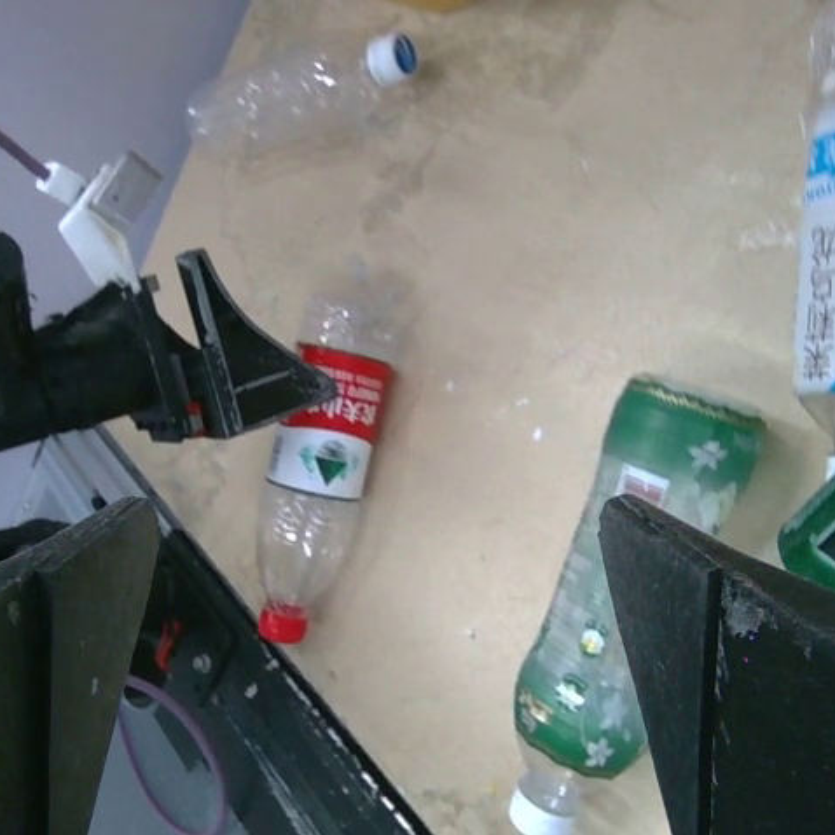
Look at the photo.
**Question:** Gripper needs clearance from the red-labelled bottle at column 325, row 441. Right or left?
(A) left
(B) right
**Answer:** B

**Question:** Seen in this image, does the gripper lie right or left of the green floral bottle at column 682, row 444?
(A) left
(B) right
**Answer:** A

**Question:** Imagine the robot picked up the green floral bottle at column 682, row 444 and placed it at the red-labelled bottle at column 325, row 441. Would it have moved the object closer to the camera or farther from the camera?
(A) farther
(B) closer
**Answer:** A

